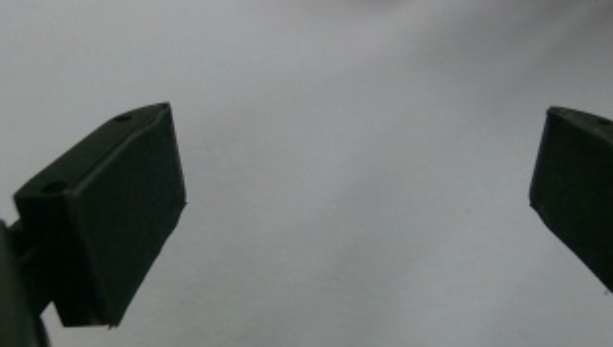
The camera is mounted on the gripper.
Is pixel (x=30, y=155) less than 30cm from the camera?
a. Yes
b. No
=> a
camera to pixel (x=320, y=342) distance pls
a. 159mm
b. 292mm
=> a
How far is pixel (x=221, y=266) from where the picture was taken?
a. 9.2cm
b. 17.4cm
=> b
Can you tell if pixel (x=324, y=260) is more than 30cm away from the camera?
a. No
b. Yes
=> a
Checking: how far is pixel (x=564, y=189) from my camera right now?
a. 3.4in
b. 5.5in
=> a
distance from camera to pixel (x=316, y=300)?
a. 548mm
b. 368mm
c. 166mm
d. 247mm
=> c
